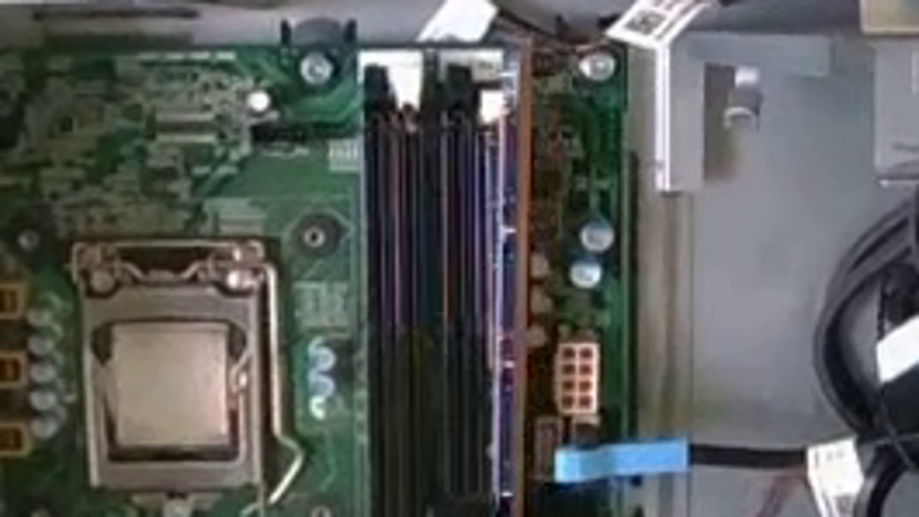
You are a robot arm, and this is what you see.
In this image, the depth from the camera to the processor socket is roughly 35.7 centimetres.
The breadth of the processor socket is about 5.0 centimetres.
